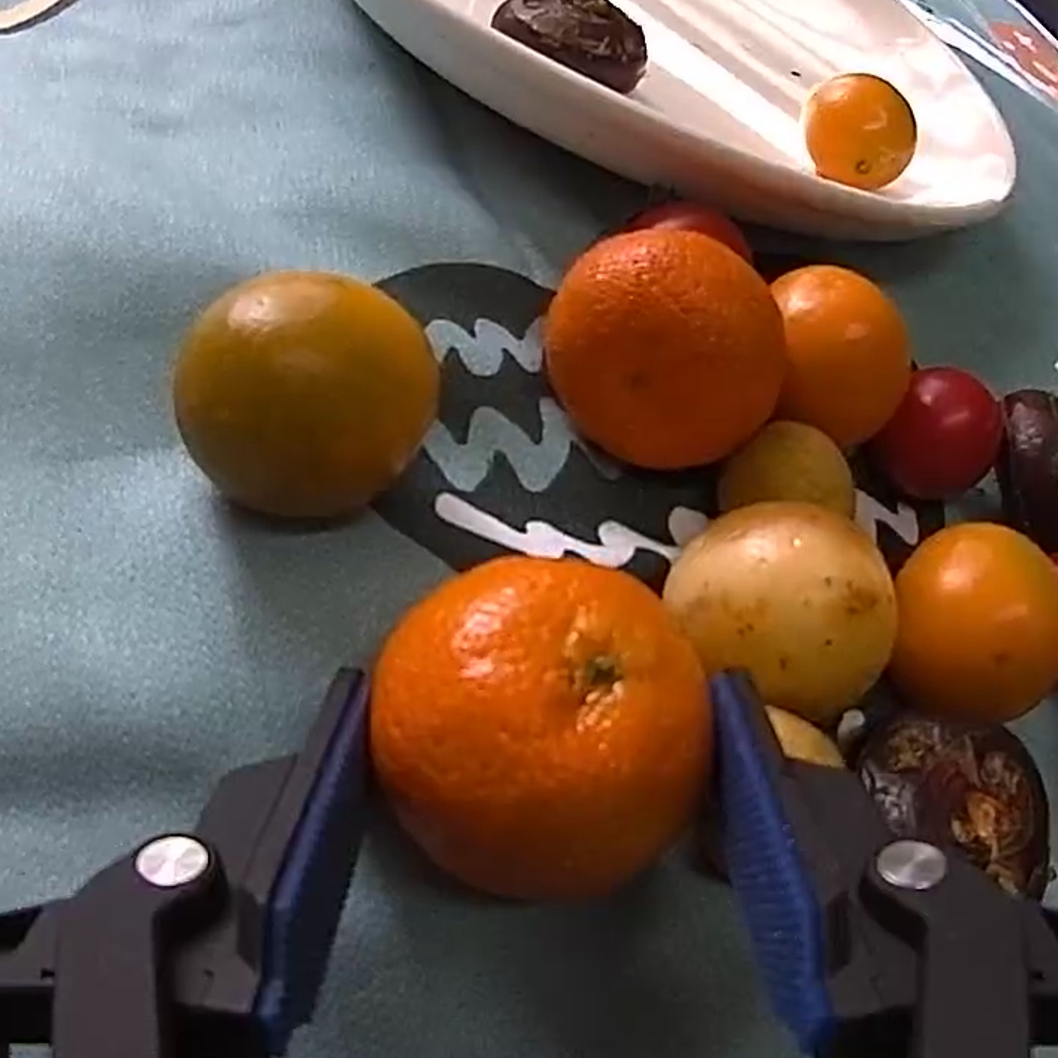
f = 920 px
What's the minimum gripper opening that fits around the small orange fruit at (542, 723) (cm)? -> About 4.1 cm.
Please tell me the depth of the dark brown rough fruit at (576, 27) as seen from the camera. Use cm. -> About 21.8 cm.
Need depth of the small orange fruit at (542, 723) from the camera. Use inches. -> About 3.9 in.
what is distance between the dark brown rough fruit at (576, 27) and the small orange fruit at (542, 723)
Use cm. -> About 18.3 cm.
